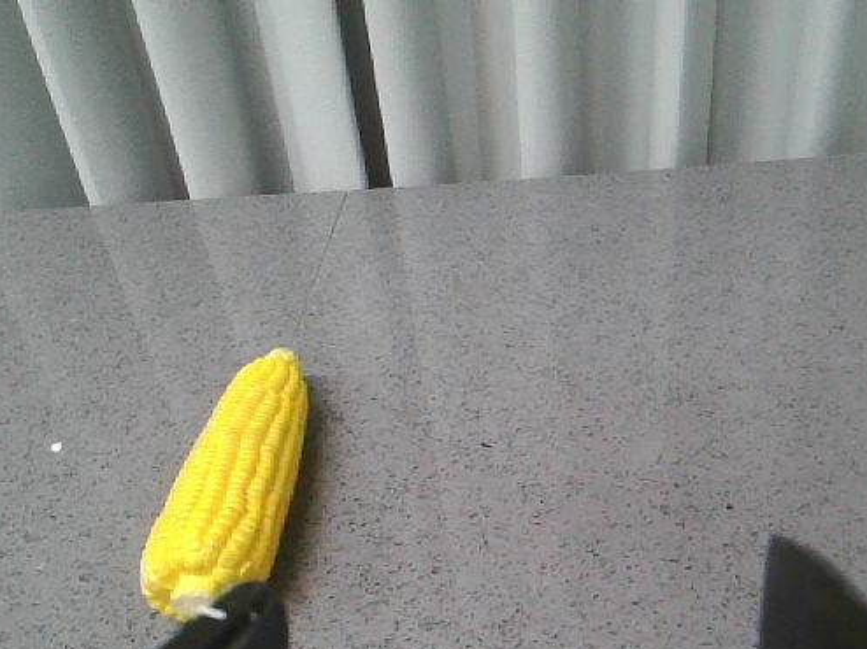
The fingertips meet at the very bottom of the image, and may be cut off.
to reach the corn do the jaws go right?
Nope.
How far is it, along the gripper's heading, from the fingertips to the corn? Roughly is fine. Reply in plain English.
The forward distance from the fingertips along the gripper's pointing direction to the corn is 0.20 meters.
